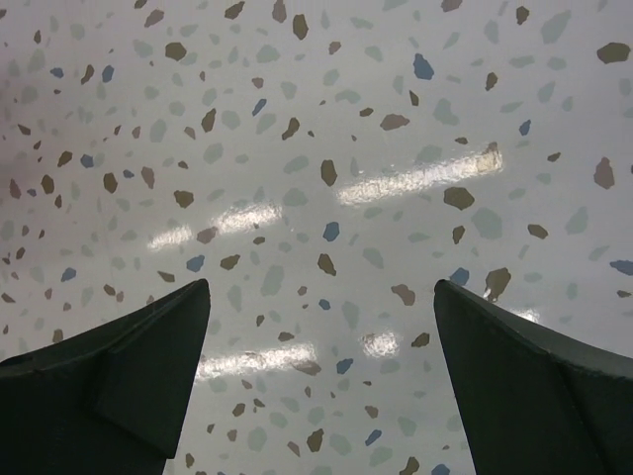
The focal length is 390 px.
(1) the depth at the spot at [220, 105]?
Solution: 0.322 meters.
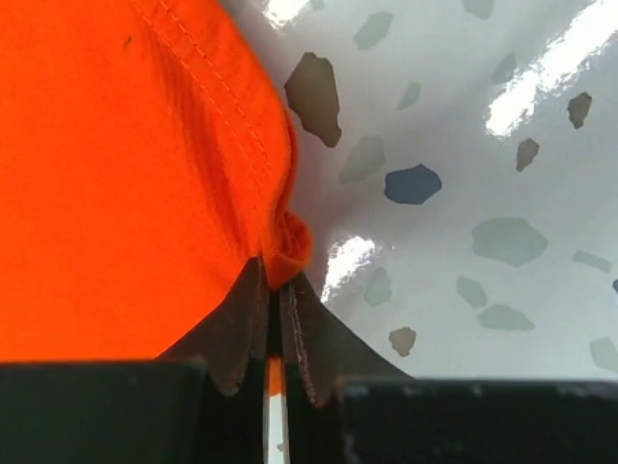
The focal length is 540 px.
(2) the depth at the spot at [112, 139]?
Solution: 0.167 meters.
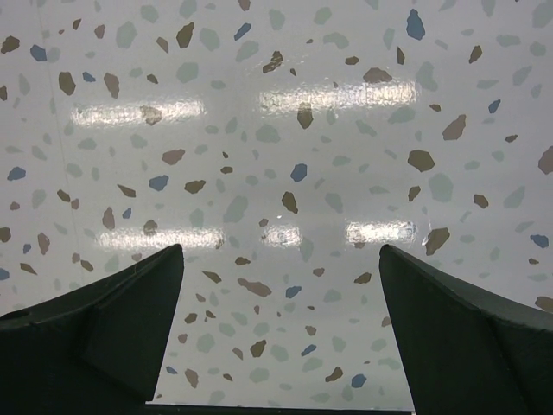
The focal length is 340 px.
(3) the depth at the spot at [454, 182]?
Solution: 0.268 meters.
